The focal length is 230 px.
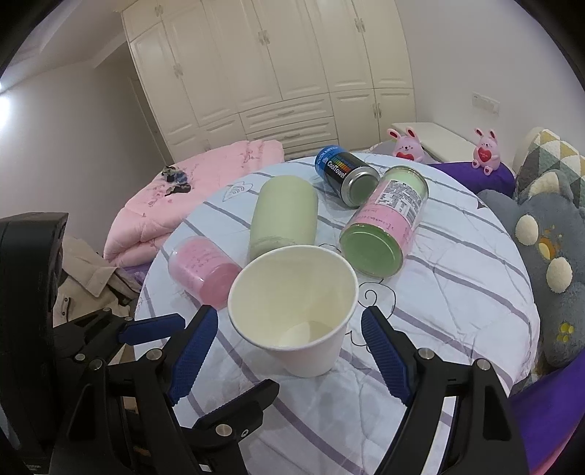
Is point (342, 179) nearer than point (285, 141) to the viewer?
Yes

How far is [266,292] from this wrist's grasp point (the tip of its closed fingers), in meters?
0.03

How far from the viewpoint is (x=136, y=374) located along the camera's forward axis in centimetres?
5.7

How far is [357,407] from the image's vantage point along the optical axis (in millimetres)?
131

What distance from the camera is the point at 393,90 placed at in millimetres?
1431

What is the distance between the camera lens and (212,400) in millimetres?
154

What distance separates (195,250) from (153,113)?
222.0cm

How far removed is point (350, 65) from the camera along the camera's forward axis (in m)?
1.33

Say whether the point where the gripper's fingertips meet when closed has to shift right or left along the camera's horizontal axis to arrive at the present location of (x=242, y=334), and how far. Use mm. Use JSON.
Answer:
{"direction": "left", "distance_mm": 24}

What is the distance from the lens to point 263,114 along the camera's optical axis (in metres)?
1.67

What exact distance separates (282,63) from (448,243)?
1897 millimetres

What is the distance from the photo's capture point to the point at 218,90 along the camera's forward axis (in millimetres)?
1502

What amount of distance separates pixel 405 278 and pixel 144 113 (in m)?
3.96

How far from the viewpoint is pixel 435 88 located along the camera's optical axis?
108.1cm

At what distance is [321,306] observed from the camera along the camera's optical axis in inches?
6.51

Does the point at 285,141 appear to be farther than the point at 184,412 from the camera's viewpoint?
Yes

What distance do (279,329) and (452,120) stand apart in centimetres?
175.5

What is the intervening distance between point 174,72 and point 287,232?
7.060ft

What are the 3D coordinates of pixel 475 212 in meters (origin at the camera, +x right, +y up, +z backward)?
(0.265, 0.054, -0.235)

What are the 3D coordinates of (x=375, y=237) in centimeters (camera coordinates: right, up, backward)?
(7.3, 1.1, -18.1)

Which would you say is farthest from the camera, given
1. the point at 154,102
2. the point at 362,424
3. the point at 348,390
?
the point at 154,102

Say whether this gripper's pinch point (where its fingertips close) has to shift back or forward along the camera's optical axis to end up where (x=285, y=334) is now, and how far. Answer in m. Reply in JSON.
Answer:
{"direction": "forward", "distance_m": 0.046}

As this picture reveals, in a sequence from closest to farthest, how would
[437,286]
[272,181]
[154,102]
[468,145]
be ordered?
[437,286], [272,181], [468,145], [154,102]

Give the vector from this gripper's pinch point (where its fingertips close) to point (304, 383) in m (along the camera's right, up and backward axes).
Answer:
(0.011, -0.068, -0.027)

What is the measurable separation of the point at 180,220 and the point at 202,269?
2.433 feet

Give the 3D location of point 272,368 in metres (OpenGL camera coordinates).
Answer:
(-0.013, -0.099, -0.172)

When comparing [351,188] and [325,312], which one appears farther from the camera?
[351,188]
